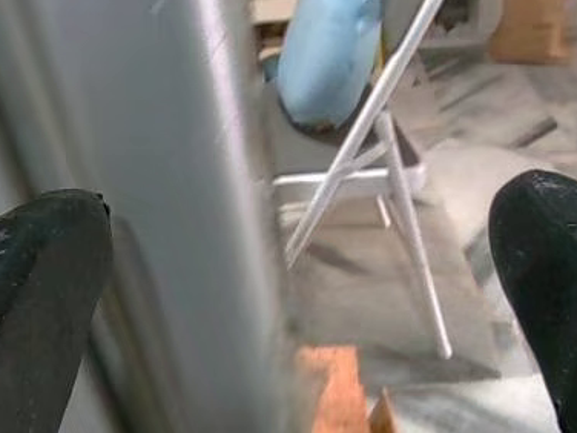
Input: Estimate depth: the spot at pixel (19, 280). [m]
Output: It's 0.070 meters away.
Input: Estimate depth: the spot at pixel (20, 320). [m]
Output: It's 0.068 meters away.
Input: Estimate depth: the spot at pixel (49, 271). [m]
Output: It's 0.076 meters away.
